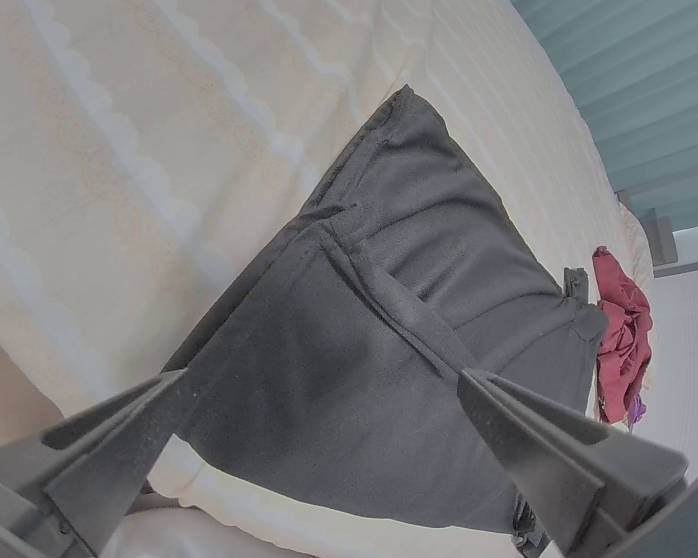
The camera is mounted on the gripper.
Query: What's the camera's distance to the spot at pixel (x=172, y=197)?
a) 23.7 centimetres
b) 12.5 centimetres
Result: b
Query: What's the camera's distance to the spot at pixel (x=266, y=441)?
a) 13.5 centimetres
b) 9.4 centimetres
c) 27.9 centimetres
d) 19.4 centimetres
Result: a
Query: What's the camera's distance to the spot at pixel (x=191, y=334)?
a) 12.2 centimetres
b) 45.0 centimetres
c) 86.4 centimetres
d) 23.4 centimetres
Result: a
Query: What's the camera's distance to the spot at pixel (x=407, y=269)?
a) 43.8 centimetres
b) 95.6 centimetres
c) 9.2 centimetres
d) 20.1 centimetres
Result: d
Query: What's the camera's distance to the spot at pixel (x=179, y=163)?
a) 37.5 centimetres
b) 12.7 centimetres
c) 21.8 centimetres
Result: b
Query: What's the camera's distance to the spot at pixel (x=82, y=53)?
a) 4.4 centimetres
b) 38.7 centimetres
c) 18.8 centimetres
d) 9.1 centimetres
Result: d
